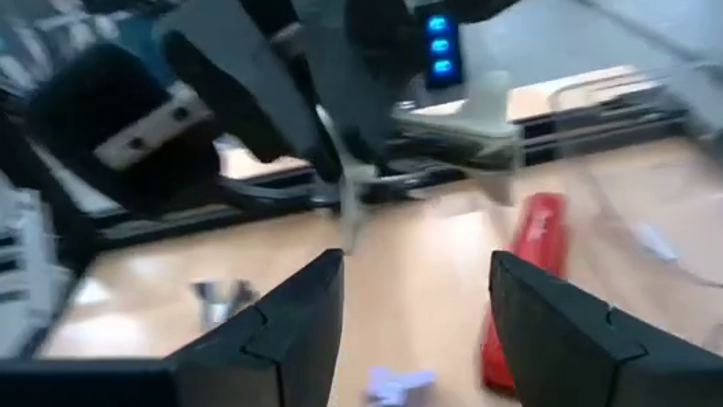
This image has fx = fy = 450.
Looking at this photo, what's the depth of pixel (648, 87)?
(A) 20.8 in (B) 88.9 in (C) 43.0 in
A
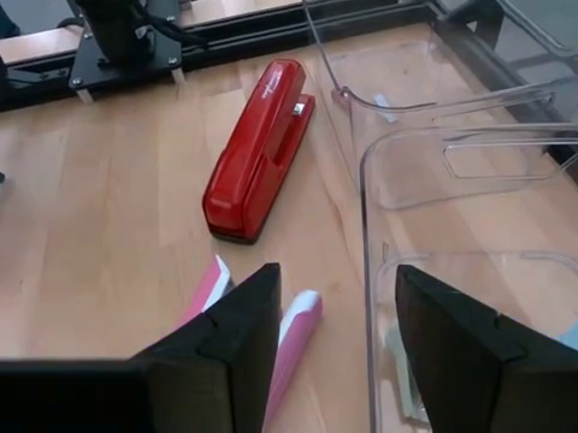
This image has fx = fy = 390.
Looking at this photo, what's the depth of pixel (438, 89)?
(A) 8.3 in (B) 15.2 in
B
